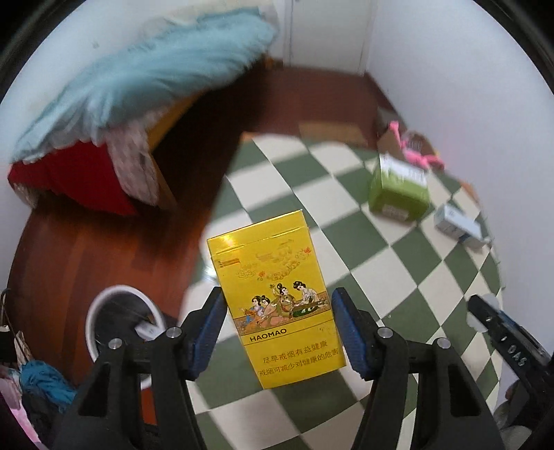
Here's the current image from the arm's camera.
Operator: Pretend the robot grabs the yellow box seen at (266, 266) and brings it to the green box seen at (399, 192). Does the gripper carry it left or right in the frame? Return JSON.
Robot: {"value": "right"}
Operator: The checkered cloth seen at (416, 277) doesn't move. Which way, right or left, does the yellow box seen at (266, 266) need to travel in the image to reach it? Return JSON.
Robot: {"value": "right"}
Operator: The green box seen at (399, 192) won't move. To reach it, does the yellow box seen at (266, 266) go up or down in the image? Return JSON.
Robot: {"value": "up"}
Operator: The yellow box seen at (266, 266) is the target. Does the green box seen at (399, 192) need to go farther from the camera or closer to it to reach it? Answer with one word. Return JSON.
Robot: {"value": "closer"}
